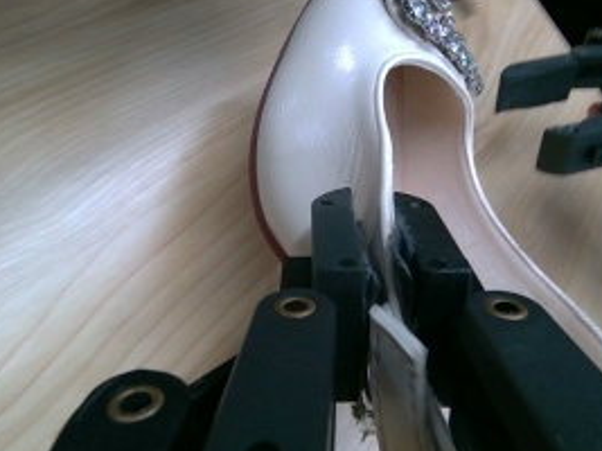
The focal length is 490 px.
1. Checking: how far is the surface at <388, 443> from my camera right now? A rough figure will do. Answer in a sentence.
The estimated depth of the surface at <388, 443> from the camera is 0.08m.
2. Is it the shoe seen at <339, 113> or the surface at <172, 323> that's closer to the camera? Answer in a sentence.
Of the shoe seen at <339, 113> and the surface at <172, 323>, the shallower in depth is the shoe seen at <339, 113>.
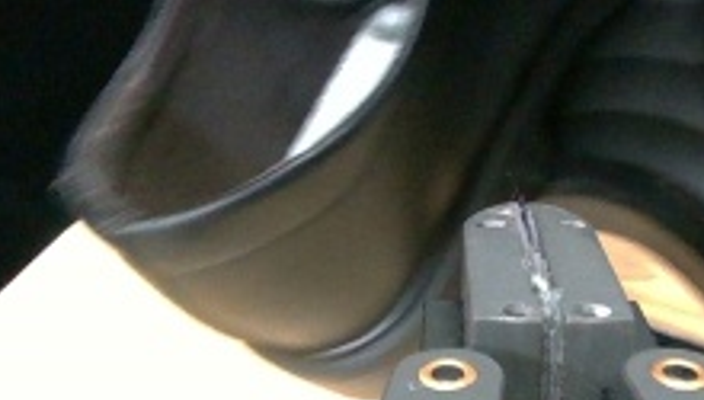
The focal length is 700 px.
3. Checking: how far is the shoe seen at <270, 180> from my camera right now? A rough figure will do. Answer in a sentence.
The estimated depth of the shoe seen at <270, 180> from the camera is 0.14m.
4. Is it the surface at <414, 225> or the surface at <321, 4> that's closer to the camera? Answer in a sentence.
Of the surface at <414, 225> and the surface at <321, 4>, the shallower in depth is the surface at <414, 225>.
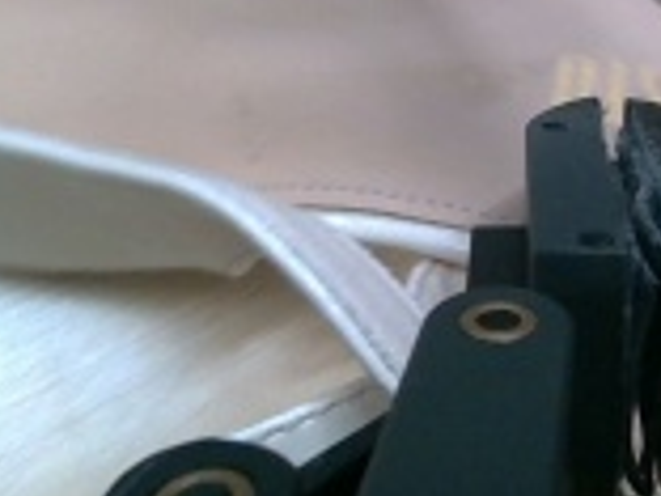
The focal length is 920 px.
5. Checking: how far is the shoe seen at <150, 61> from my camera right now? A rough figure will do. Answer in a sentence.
The estimated depth of the shoe seen at <150, 61> from the camera is 0.17m.
